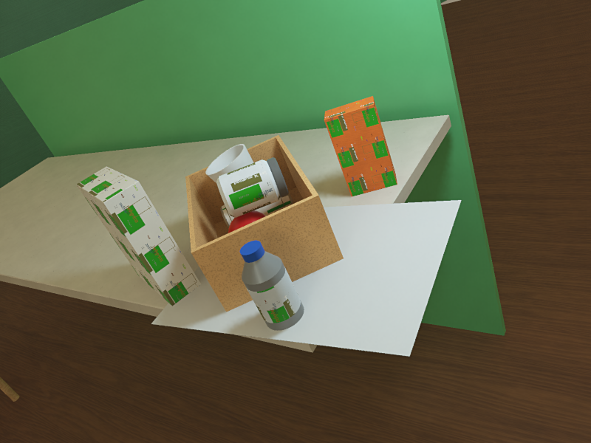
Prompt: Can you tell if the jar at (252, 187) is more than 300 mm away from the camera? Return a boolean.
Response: True

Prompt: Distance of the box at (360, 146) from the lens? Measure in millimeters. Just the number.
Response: 851

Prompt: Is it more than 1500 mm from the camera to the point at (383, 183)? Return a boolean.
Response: False

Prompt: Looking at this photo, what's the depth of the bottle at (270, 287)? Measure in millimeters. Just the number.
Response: 641

